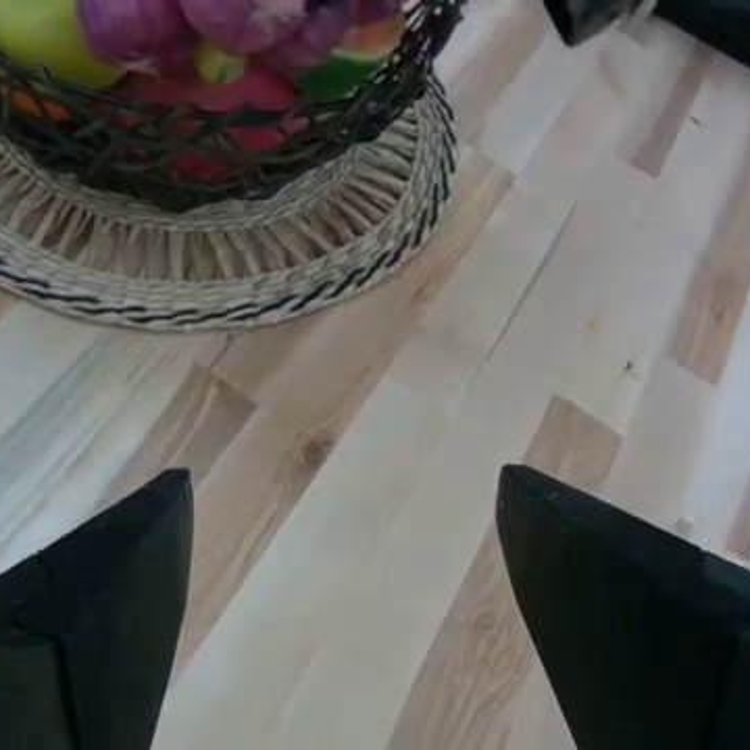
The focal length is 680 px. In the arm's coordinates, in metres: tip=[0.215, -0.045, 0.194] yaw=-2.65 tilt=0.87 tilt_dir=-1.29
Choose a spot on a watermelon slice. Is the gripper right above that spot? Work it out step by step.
Watermelon slice: at (363, 53)
Where the gripper would land: (192, 651)
Gap right in the picture ≈ 0.042 m
Gap up in the picture ≈ 0.223 m
Picture right, in the arm's axes = (cos(yaw), sin(yaw)) = (cos(-2.65), sin(-2.65)) = (-0.882, -0.472)
Picture up, in the arm's axes = (-sin(yaw), cos(yaw)) = (0.472, -0.882)
Move = gap right × picture right + gap up × picture up = 0.042 × (-0.882, -0.472) + 0.223 × (0.472, -0.882) = (0.068, -0.217) m
New position = tip + move = (0.215, -0.045) + (0.068, -0.217) = (0.283, -0.262) m
Distance to move = √(0.068² + (-0.217)²) = 0.227 m
Lined up (within 0.02 m)? 0.227 ≥ 0.02, so no
